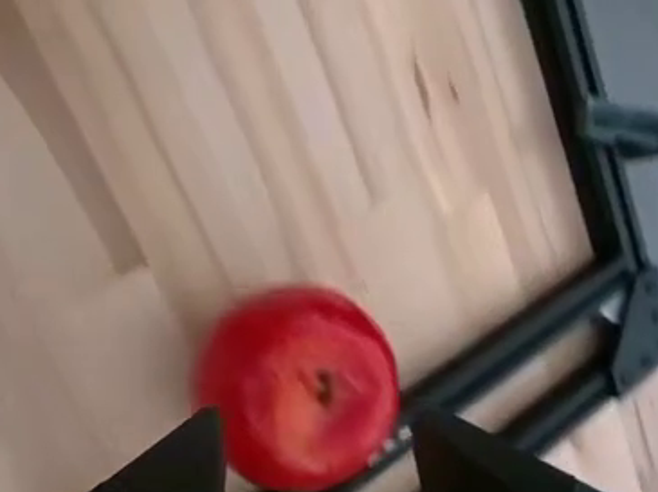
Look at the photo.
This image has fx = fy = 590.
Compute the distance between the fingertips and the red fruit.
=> 9.7 centimeters
